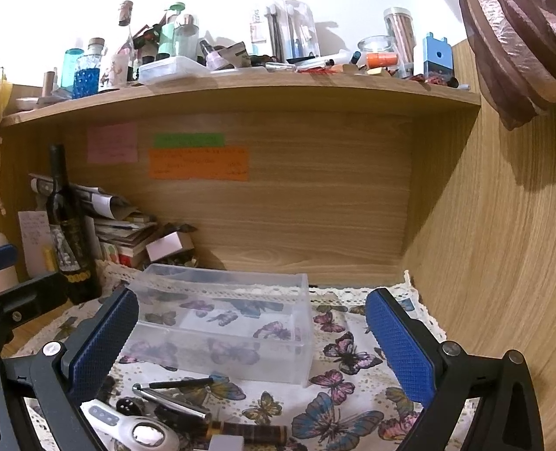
Input: The spot at pixel (210, 262) closer than the spot at pixel (114, 104)? Return a boolean.
Output: false
Input: The spot at pixel (181, 355) closer than the spot at pixel (376, 6)? Return a boolean.
Output: true
Input: The spot at pixel (410, 364) closer than the spot at pixel (270, 251)? Return a boolean.
Output: true
Input: What's the range from the camera to the spot at pixel (110, 142)? A rough figure will do. Don't use digits.
Output: four hundred eighty-six millimetres
Input: Judging from the image, how far is the spot at pixel (210, 262) from the spot at pixel (270, 251)? A rough figure will do. Don't use digits.
Output: one hundred thirty millimetres
